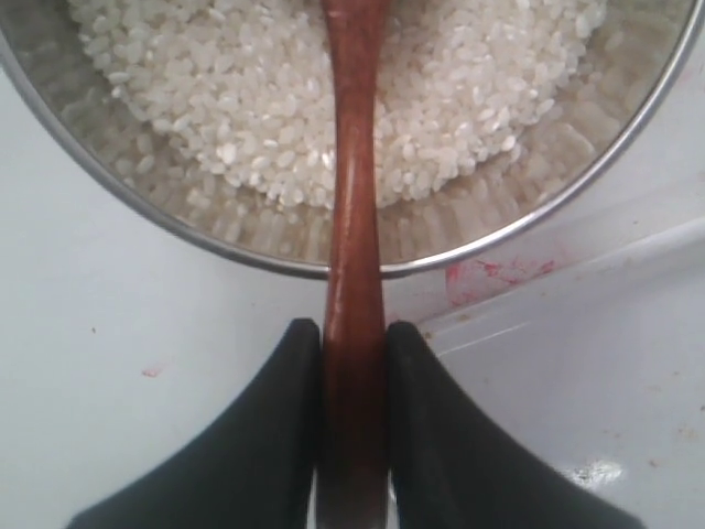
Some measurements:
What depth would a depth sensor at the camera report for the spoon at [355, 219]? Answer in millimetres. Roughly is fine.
106 millimetres
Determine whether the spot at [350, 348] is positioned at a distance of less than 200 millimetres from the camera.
yes
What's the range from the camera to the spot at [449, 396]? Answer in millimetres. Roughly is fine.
88 millimetres
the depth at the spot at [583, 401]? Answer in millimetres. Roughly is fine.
210 millimetres
